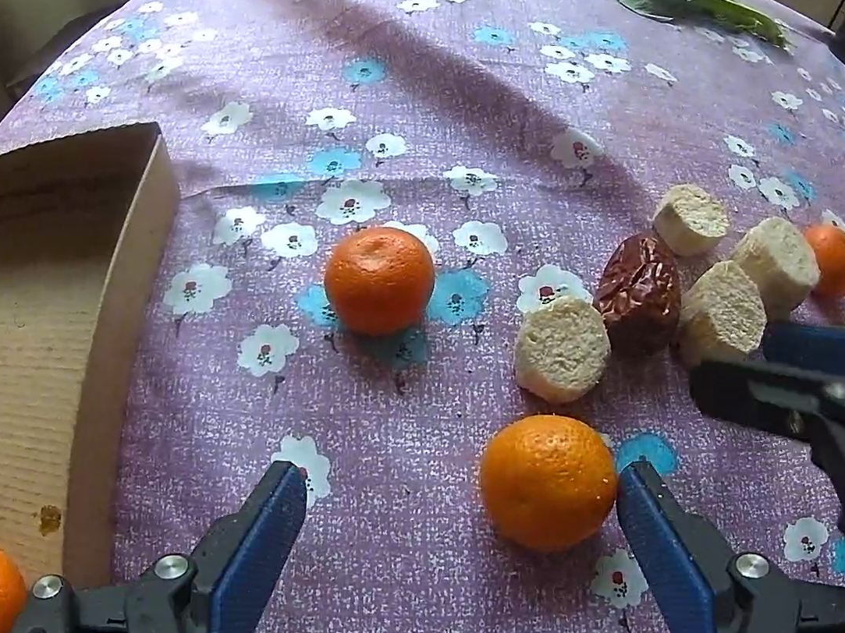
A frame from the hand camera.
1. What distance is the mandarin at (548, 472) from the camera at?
10.8 centimetres from the camera.
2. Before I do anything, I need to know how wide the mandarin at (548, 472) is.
Somewhere near 3.4 centimetres.
